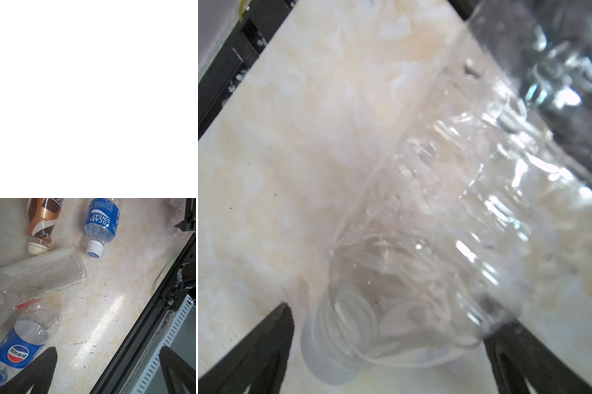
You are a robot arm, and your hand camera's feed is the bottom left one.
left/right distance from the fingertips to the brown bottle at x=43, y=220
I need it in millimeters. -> left by 104
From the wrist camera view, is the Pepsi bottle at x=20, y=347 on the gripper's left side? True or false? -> true
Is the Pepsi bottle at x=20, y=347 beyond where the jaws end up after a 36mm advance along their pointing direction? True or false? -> true
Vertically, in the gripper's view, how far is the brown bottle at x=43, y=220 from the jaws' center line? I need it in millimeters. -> up by 105
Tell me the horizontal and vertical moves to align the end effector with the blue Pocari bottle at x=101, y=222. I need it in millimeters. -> left by 7 / up by 103
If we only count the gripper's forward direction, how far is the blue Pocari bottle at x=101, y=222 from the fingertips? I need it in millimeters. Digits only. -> 160
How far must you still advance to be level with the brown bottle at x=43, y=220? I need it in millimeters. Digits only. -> 154
